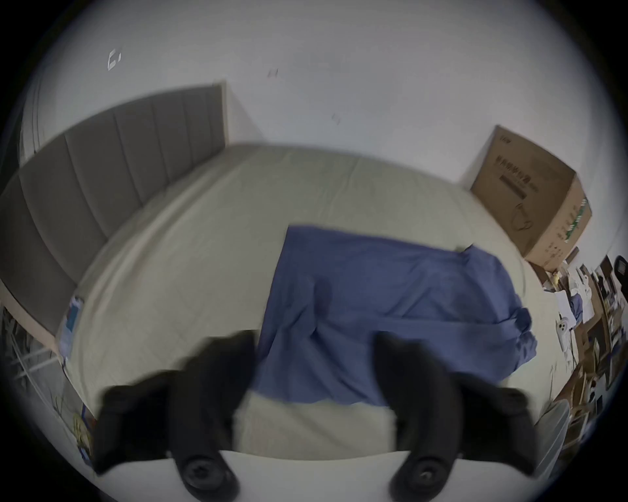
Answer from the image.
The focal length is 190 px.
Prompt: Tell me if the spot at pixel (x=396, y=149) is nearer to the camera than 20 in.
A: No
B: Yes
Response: A

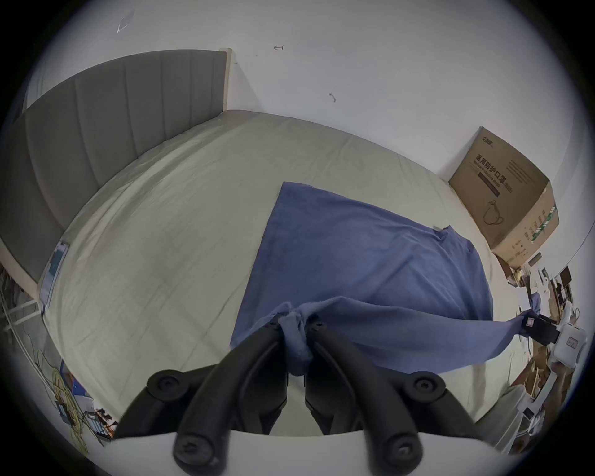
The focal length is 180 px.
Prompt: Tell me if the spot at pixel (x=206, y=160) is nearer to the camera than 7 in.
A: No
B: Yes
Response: A

